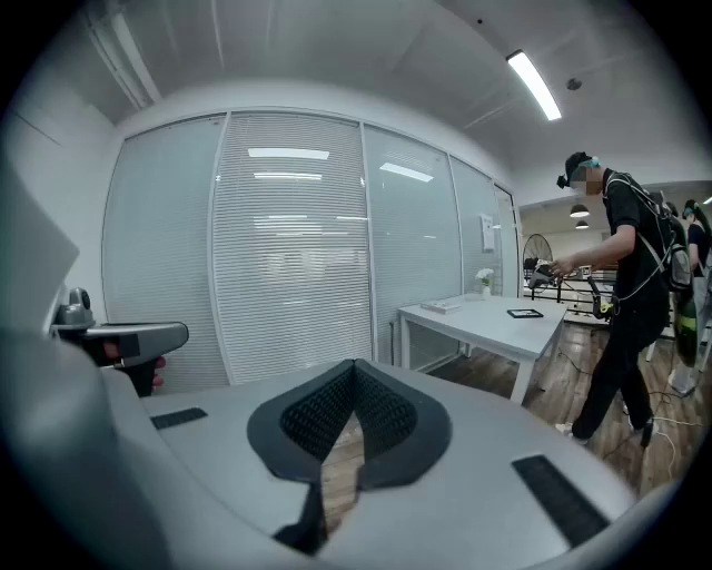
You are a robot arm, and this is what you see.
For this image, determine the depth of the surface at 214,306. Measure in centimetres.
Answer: 81.5 centimetres
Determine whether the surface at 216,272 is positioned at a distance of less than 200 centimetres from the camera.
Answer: Yep
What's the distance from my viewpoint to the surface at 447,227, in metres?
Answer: 1.451 metres
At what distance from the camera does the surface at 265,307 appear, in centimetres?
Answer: 95.1 centimetres
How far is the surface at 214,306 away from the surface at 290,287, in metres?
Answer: 0.487 metres
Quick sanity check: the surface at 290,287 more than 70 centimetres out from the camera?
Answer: Yep
